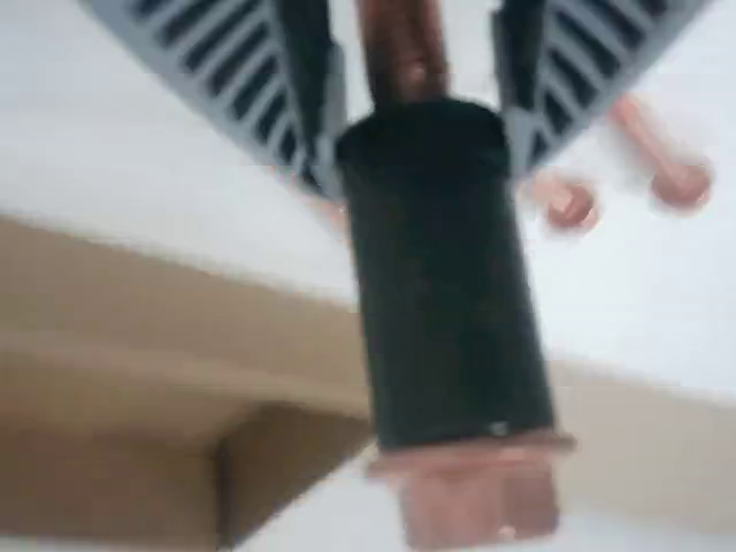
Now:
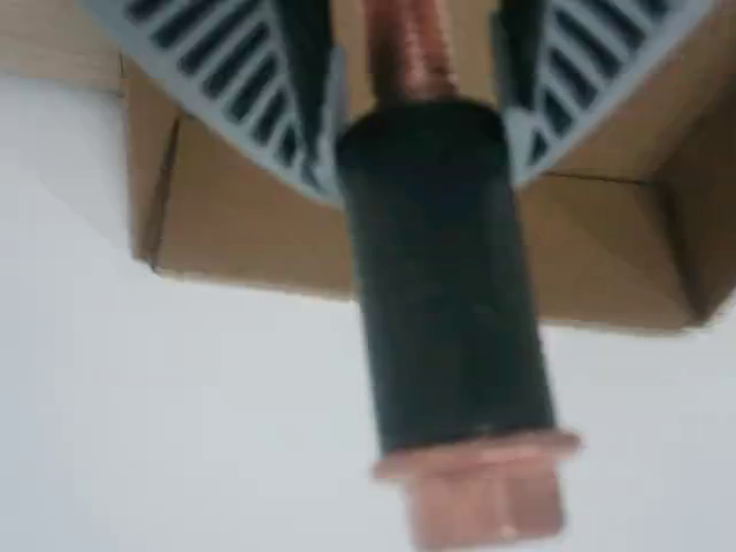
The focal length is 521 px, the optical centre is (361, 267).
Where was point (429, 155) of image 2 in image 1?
moved
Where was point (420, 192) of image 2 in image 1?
moved
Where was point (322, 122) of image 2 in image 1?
on the gripper
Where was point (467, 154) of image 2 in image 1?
on the gripper
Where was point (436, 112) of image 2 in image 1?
on the gripper
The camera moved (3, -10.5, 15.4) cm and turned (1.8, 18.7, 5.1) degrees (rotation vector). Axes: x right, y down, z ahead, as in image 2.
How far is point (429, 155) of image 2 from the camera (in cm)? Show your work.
Same point in image 1: it moved, so can't triangulate
Depth: about 9.4 cm
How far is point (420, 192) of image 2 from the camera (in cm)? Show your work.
Same point in image 1: it moved, so can't triangulate
Depth: about 9.2 cm
